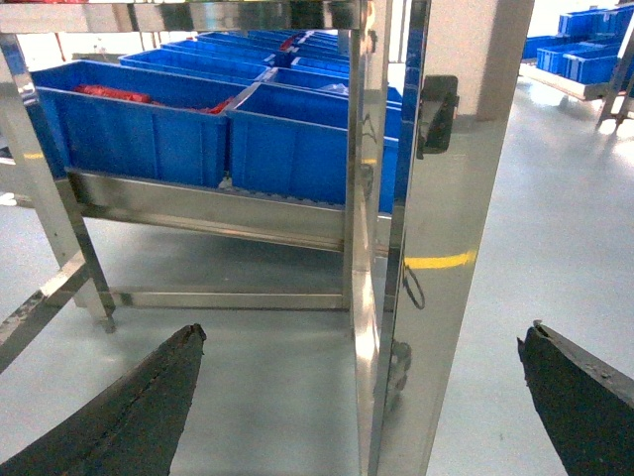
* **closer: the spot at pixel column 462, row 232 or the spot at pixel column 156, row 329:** the spot at pixel column 462, row 232
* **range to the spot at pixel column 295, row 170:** 87.3 centimetres
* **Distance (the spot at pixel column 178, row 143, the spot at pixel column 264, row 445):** 61.8 centimetres
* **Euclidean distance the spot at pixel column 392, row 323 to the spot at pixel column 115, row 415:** 16.0 centimetres
